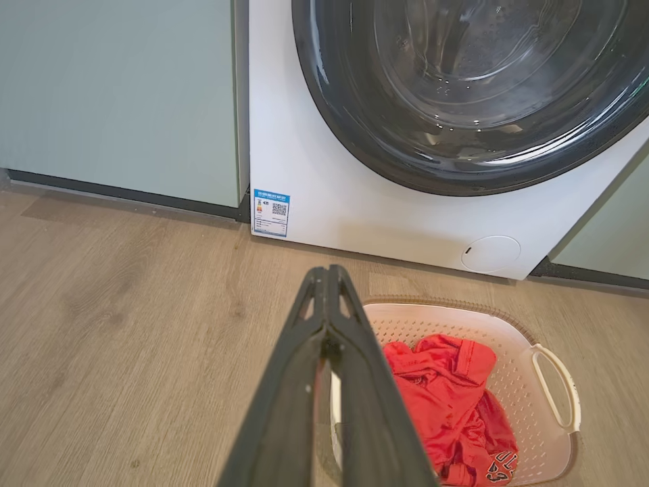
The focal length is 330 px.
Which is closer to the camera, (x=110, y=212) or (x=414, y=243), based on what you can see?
(x=414, y=243)

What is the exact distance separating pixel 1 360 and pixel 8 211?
14.31 inches

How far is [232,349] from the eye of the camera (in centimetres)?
54.9

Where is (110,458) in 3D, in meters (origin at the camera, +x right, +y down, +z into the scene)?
(-0.273, 0.275, 0.425)

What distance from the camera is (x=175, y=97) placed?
499 mm

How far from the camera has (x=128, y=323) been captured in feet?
1.83

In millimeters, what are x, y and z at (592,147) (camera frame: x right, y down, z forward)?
(372, -133, 434)

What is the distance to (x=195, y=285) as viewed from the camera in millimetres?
626

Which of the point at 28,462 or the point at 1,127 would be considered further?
the point at 1,127

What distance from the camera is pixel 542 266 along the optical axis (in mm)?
708

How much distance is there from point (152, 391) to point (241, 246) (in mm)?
311

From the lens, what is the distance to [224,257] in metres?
0.68

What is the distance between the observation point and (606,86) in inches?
15.20

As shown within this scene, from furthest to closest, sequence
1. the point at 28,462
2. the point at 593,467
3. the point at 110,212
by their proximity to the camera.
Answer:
1. the point at 110,212
2. the point at 593,467
3. the point at 28,462

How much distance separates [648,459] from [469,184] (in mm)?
553

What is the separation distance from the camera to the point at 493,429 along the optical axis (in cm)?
46.4

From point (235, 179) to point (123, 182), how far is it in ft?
0.75

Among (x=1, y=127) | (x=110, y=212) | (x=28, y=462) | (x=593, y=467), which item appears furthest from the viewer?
(x=110, y=212)

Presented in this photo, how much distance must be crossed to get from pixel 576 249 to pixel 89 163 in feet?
3.17

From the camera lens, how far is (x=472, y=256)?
2.201 feet

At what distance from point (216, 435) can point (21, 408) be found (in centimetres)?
26.9

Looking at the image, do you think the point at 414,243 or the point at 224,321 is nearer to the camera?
the point at 224,321

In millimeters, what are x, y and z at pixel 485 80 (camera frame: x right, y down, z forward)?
(223, -227, 441)
